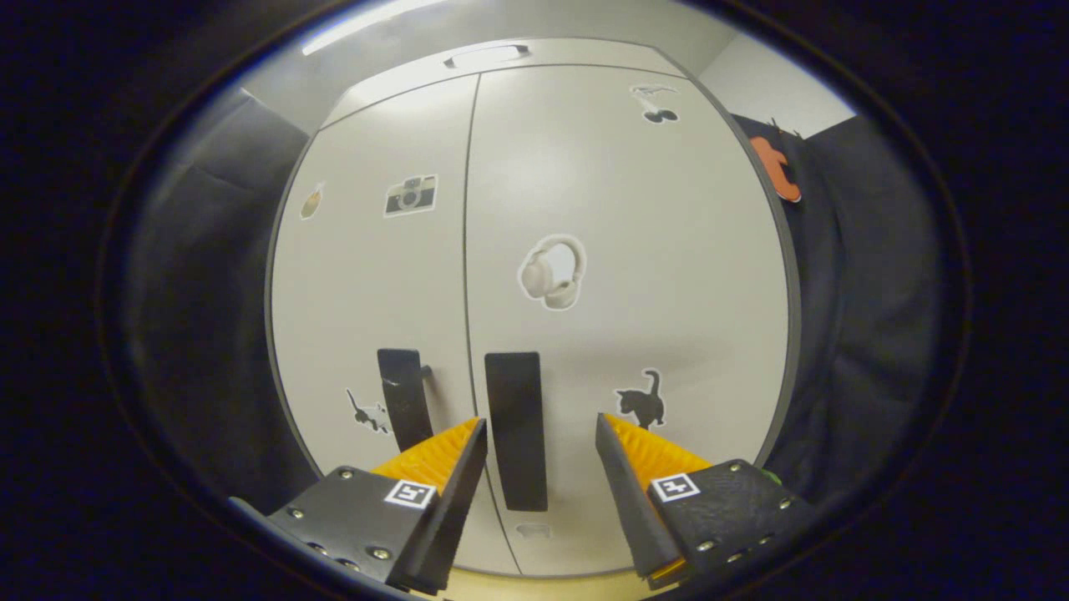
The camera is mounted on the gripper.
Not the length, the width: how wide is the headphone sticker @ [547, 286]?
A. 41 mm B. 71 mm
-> A
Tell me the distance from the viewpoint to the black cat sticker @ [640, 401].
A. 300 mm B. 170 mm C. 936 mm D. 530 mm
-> B
